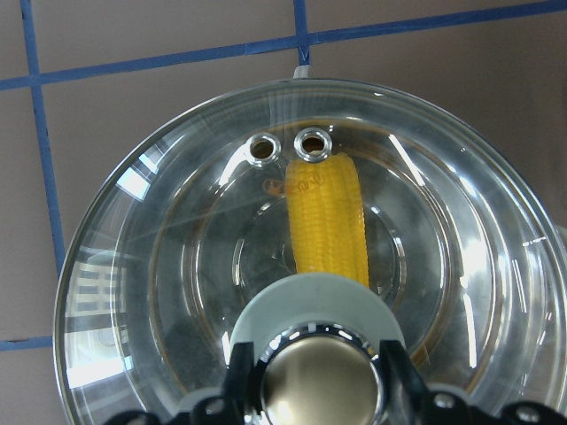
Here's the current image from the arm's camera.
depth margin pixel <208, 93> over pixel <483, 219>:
5.2 in
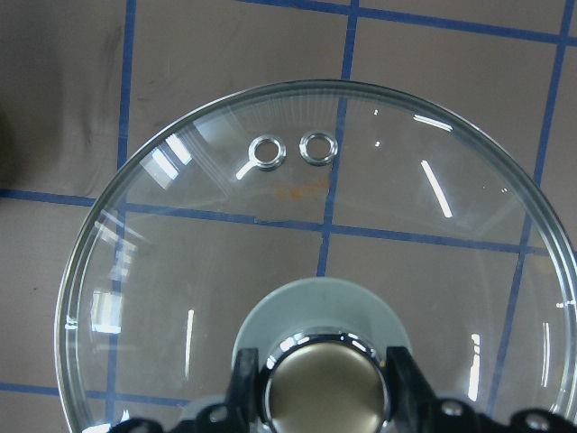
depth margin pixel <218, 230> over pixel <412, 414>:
12.2 in
